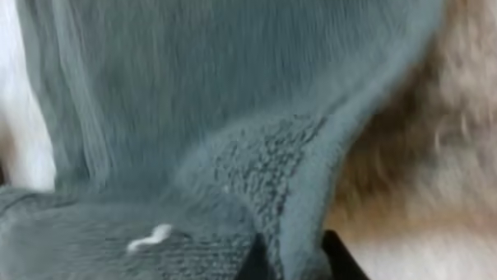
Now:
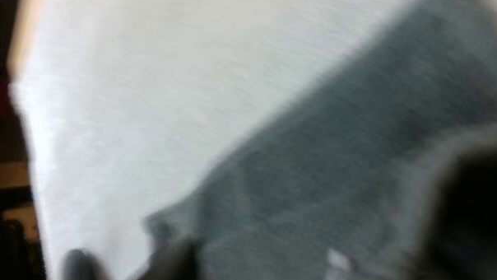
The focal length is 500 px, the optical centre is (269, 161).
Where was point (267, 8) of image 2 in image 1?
out of view
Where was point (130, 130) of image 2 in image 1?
out of view
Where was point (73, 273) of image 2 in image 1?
out of view
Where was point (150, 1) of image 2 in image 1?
out of view
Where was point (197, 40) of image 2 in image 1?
out of view
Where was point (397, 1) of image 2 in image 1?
out of view
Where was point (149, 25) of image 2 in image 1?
out of view
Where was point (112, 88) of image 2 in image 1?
out of view
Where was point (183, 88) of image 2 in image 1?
out of view
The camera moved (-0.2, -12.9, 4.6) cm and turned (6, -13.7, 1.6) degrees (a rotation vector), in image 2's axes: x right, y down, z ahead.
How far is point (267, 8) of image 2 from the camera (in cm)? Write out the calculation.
Same point in image 1: out of view, so can't triangulate
Depth by eye ≈ 22.2 cm
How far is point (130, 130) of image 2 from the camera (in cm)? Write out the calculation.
Same point in image 1: out of view, so can't triangulate
Depth by eye ≈ 37.0 cm
